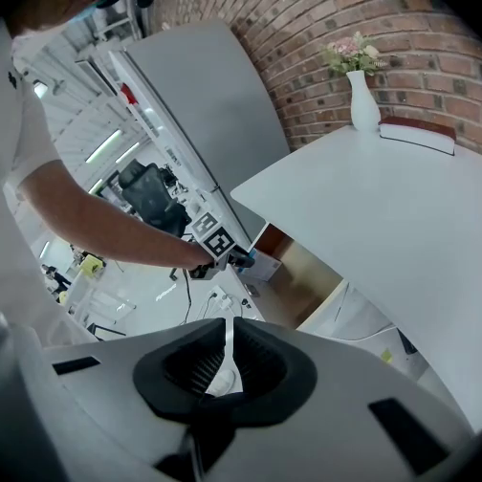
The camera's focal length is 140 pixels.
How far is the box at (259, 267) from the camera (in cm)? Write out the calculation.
True size ≈ 8.5 cm
Edges: (255, 277), (266, 255)
Size in the image = √((266 − 255)² + (277 − 255)²) = 25 px
Distance = focal length × true size / size in the image = 140 × 8.5 / 25 = 47.6 cm
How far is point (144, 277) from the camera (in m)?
2.04
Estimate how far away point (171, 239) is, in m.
0.28
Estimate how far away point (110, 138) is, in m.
2.38
